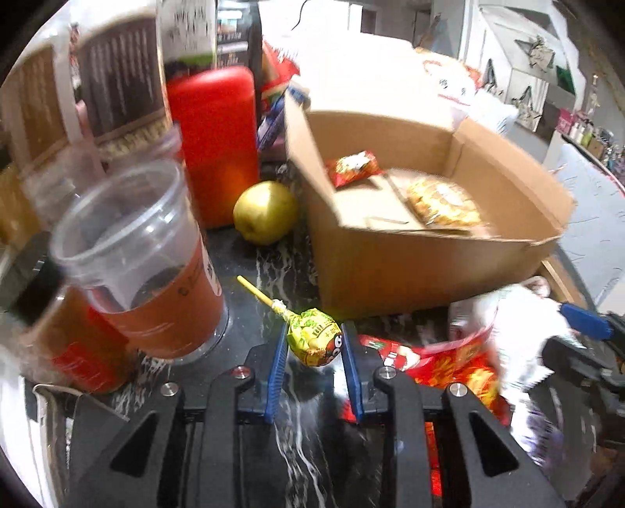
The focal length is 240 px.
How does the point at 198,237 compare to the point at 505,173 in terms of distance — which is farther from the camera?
the point at 505,173

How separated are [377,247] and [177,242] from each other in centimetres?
9.5

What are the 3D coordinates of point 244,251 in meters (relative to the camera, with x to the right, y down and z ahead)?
(-0.062, -0.012, 0.216)

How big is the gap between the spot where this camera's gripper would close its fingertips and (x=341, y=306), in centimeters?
3.6

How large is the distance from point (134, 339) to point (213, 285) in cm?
6.2

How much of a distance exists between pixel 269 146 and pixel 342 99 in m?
0.120

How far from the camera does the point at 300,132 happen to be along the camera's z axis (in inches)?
5.51

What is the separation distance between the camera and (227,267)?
0.202 metres

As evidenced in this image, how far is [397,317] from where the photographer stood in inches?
6.94

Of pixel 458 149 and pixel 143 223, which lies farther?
pixel 458 149

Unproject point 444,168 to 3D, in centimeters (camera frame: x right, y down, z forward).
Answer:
(21.7, -15.6, 32.6)

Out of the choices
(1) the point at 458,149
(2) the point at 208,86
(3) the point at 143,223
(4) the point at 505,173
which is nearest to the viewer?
(3) the point at 143,223

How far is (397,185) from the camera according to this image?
11.76 inches

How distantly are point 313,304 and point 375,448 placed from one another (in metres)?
0.115

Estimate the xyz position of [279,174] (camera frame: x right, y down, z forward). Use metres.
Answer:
(-0.043, -0.123, 0.313)

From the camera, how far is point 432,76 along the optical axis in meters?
0.327

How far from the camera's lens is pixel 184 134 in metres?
0.147

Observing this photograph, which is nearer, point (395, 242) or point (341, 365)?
point (395, 242)

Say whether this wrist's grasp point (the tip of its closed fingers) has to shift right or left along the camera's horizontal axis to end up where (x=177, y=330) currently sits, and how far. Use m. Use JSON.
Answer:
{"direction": "left", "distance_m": 0.074}

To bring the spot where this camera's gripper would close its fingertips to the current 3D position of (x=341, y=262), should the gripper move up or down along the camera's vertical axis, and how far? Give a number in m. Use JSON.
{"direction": "up", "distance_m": 0.036}

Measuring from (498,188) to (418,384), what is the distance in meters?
0.280

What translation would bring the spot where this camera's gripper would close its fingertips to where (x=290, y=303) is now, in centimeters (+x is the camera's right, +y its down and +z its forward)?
(-1.6, -0.5, 5.1)

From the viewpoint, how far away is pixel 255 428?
0.119 m

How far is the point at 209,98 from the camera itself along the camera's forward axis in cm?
13.8

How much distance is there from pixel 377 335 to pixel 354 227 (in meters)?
0.096

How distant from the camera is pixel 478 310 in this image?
0.449ft

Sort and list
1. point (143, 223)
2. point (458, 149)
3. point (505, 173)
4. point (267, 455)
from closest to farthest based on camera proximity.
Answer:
point (143, 223)
point (267, 455)
point (505, 173)
point (458, 149)
